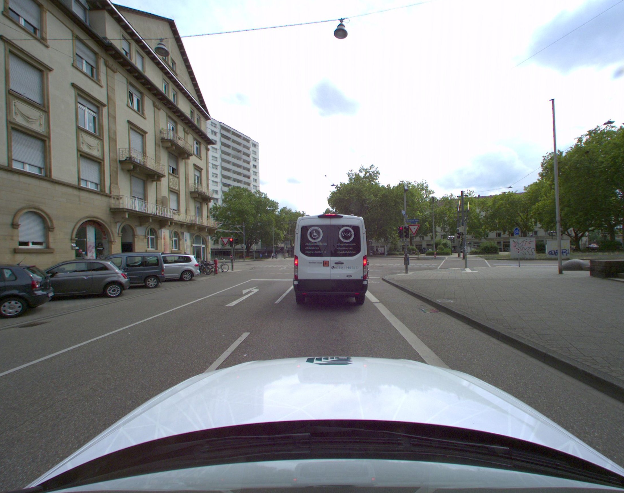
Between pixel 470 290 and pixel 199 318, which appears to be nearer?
pixel 199 318

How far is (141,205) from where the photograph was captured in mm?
23200

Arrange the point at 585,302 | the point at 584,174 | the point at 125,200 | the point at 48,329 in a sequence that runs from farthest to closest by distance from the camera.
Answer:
the point at 584,174
the point at 125,200
the point at 48,329
the point at 585,302

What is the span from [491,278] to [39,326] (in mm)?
15295

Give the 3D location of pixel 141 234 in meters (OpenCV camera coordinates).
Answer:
(-13.30, -0.90, 22.39)

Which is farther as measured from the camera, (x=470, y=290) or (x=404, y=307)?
(x=470, y=290)

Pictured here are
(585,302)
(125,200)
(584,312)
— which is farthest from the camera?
(125,200)

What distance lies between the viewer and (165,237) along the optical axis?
25.5 meters

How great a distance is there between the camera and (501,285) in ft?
30.7

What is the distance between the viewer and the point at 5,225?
13238mm

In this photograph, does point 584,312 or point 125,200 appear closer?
point 584,312

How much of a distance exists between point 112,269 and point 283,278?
27.4ft

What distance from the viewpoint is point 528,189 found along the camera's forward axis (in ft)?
221

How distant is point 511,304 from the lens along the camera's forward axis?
253 inches

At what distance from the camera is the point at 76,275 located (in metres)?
10.8

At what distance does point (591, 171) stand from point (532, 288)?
50.4 m

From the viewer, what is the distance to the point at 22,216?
1400 centimetres

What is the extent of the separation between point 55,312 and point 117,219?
12.8 metres

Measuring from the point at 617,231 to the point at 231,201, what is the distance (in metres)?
95.5

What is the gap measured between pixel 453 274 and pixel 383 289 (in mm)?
6377

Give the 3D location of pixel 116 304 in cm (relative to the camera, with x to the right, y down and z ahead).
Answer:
(-681, 203, 998)

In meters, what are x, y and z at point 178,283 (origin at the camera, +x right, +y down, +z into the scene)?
(-7.55, 2.11, 16.12)

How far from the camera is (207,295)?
11.0 metres
